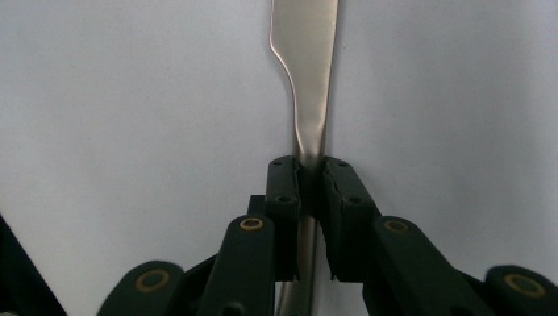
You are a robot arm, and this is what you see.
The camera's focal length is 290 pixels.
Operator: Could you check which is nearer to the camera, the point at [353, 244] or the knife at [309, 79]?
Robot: point at [353, 244]
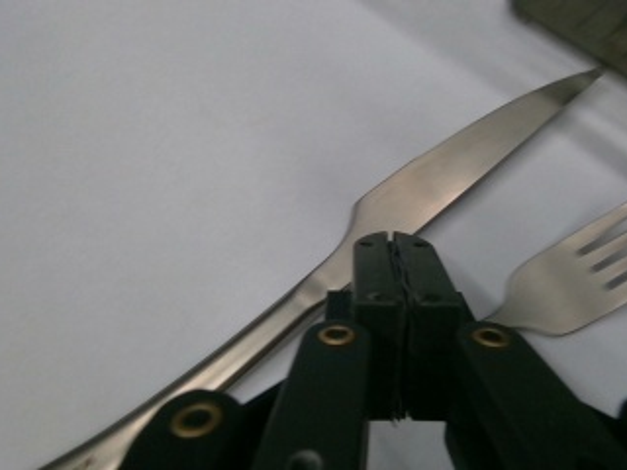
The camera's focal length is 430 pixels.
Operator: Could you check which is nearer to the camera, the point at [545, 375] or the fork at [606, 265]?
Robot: point at [545, 375]
